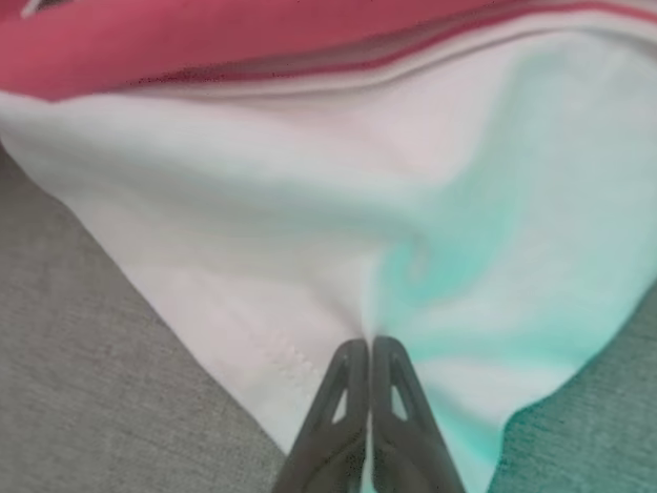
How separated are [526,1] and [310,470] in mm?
96

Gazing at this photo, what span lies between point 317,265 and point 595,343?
5.8cm

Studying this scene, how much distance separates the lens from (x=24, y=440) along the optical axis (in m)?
0.125

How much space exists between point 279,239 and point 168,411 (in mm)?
47

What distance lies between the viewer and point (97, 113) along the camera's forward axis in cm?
11.4

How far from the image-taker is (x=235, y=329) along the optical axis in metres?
0.116

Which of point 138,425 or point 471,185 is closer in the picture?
point 471,185

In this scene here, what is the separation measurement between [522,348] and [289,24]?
0.079 meters

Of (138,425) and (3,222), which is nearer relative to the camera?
(138,425)

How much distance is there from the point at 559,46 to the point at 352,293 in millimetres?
61

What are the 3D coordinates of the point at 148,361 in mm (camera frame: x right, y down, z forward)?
(-42, 27, 123)

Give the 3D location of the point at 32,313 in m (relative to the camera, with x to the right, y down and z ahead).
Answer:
(-0.075, 0.017, 0.135)

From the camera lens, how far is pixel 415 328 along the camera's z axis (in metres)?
0.101

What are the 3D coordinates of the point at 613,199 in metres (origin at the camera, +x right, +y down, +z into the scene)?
(0.054, -0.009, 0.096)

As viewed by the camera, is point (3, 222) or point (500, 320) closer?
point (500, 320)

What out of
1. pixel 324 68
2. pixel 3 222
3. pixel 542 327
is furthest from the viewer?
pixel 3 222

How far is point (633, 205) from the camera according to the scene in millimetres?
95

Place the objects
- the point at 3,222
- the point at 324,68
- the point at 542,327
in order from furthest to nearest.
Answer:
the point at 3,222, the point at 324,68, the point at 542,327

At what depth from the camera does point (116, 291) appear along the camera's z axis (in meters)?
0.130

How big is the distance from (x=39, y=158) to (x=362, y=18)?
7.8 centimetres

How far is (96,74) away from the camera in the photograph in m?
0.116

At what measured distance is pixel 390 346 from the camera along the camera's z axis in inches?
3.73

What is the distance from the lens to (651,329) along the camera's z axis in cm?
9.9
